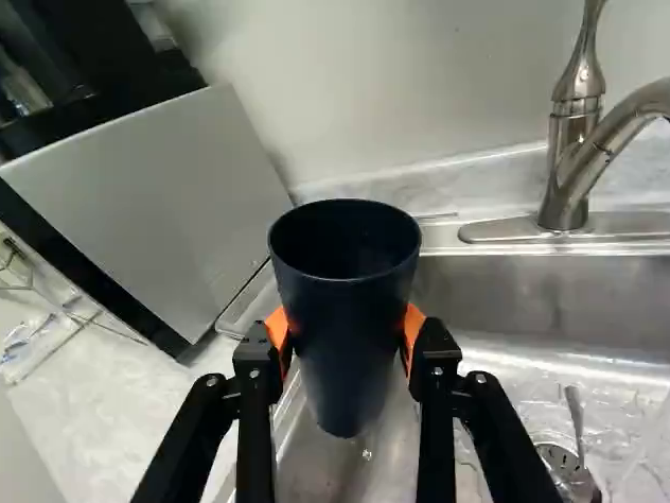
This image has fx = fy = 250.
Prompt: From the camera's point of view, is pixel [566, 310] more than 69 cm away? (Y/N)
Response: N.

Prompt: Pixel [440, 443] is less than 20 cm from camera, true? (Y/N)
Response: Y.

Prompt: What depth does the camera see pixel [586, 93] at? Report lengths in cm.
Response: Approximately 24.7 cm.

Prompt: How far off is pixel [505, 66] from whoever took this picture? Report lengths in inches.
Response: Approximately 13.8 in.

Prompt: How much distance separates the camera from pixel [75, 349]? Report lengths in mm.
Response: Approximately 596 mm.

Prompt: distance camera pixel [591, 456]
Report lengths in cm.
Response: Approximately 29.2 cm.

